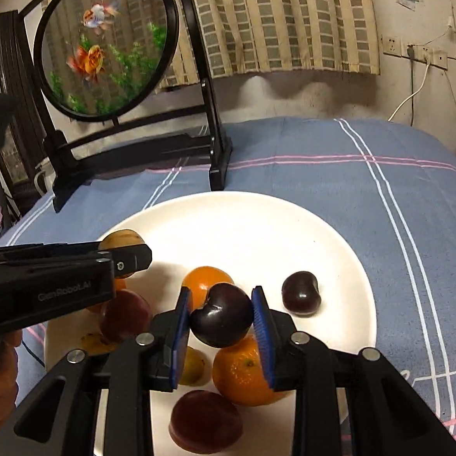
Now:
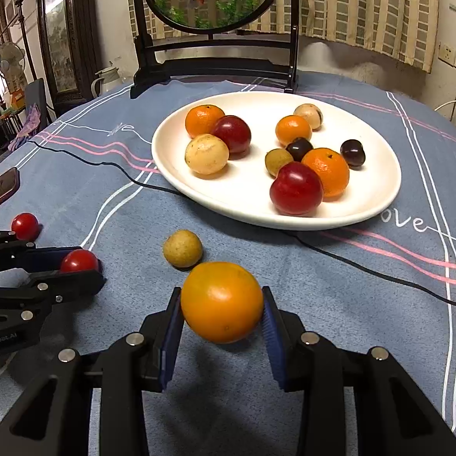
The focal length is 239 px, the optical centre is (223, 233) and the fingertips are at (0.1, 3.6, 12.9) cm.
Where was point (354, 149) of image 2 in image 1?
[302, 293]
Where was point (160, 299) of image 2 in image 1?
out of view
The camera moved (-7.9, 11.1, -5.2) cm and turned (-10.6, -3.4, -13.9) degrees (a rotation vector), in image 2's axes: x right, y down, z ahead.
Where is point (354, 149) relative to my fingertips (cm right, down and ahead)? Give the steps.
Match in image 1: (302, 293)
Lens distortion: too large to triangulate
Depth by eye ≈ 20.6 cm
Right of the camera ≈ 13.2 cm
Down from the camera ≈ -8.5 cm
Offset = (right, down, depth) - fingertips = (13.2, -8.5, 20.6) - (0.1, 3.6, 12.9) = (13.1, -12.1, 7.7) cm
Between the fingers? no
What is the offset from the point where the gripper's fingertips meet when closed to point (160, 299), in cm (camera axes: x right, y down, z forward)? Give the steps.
Match in image 1: out of view, so can't triangulate
Depth by eye ≈ 15.0 cm
Right of the camera ≈ -4.2 cm
Down from the camera ≈ 4.4 cm
Offset = (right, down, depth) - fingertips = (-4.2, 4.4, 15.0) - (0.1, 3.6, 12.9) = (-4.3, 0.8, 2.1) cm
Between the fingers? no
